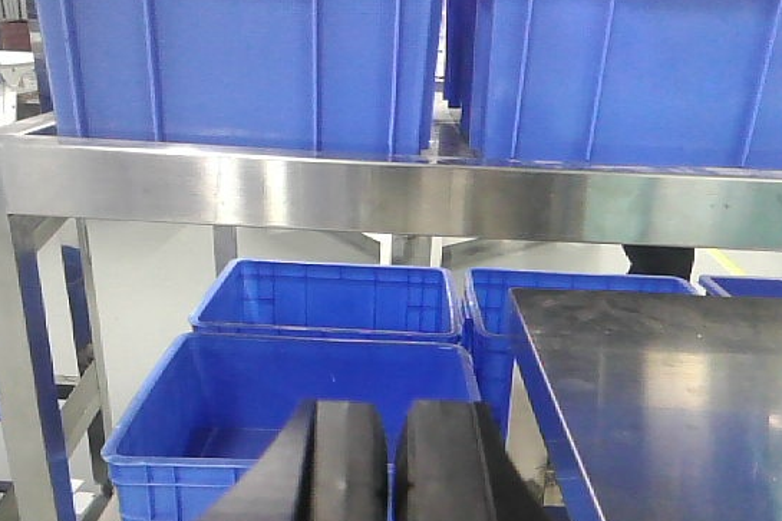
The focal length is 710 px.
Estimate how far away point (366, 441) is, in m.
0.107
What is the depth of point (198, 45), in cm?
57.5
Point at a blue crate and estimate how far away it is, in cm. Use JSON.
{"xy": [261, 296], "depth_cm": 123.8}
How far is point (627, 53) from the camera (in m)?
0.586
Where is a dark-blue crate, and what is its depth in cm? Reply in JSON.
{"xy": [488, 287], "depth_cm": 116.4}
